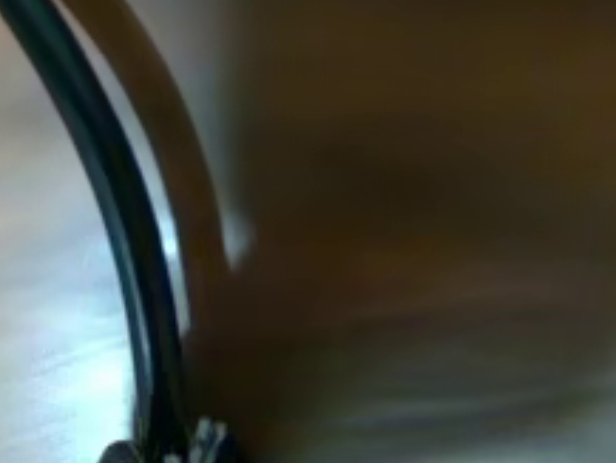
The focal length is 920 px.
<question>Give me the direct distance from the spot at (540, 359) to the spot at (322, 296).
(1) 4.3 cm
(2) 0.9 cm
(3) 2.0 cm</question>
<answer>3</answer>
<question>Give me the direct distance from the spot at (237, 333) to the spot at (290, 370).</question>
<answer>0.6 cm</answer>
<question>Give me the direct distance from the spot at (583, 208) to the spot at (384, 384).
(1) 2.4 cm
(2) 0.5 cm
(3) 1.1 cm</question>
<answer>1</answer>
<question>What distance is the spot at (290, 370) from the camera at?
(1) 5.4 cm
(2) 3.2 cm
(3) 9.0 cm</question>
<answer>3</answer>
